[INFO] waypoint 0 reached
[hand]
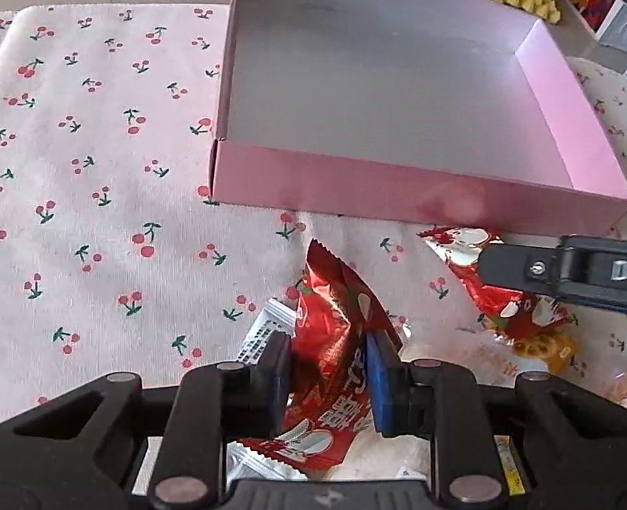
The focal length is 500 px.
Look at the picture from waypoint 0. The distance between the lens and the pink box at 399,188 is 23.3 centimeters.
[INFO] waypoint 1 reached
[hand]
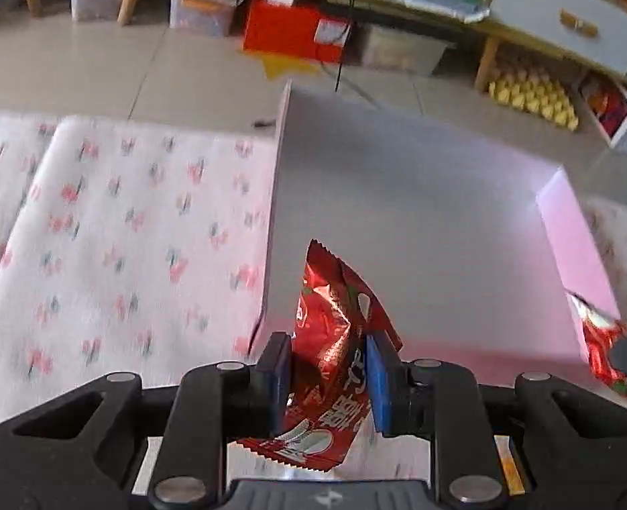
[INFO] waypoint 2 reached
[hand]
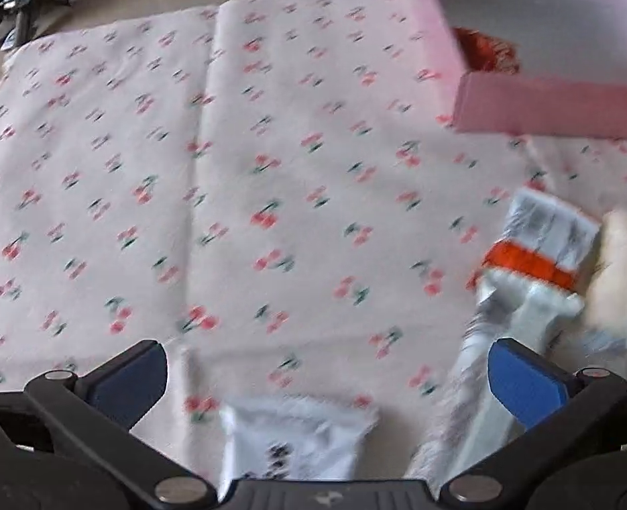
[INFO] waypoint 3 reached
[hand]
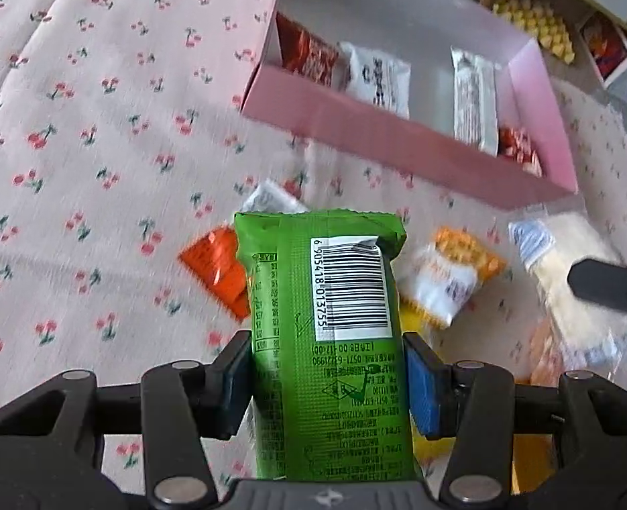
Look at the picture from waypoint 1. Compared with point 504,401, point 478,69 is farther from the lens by 103.8 centimeters.
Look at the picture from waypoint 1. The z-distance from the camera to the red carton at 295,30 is 98.5 centimeters.
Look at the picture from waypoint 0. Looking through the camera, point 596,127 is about 29.6 centimeters away.
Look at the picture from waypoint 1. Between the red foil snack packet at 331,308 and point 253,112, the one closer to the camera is the red foil snack packet at 331,308.
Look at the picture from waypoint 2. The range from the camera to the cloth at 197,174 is 27.5 centimeters.
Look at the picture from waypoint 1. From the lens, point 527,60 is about 127.6 centimeters away.
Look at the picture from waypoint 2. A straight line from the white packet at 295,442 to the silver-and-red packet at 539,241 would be 14.8 centimeters long.
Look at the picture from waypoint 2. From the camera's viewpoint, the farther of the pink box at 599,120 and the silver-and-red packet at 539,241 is the pink box.
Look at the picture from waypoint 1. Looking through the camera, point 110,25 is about 97.5 centimeters away.
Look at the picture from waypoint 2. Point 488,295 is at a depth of 21.0 centimeters.
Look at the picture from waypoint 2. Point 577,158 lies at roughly 27.4 centimeters from the camera.
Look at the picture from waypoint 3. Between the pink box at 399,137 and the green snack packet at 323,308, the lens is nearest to the green snack packet.
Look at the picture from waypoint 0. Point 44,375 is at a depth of 18.3 centimeters.
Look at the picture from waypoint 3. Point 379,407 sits 12.3 centimeters from the camera.
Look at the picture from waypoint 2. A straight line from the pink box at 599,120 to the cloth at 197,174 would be 24.8 centimeters long.
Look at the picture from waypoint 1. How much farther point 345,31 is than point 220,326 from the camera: 73.5 centimeters.
